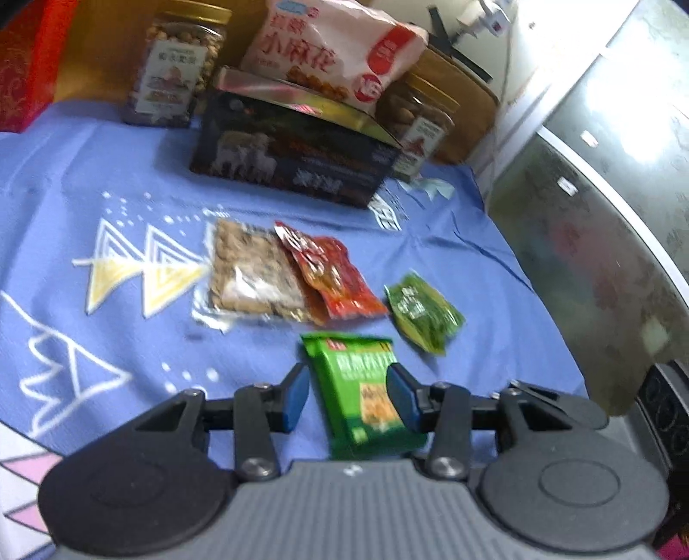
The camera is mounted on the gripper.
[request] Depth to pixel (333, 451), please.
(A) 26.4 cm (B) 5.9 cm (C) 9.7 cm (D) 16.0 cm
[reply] D
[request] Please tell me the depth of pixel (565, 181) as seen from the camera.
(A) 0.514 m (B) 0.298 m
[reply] A
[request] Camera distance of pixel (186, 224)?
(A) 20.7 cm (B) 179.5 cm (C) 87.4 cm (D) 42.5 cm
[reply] A
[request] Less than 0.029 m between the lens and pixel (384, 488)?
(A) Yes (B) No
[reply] B
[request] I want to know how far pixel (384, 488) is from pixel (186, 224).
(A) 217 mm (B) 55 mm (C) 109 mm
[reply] A
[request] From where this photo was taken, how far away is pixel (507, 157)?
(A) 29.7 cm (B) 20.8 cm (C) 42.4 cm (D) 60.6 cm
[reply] D
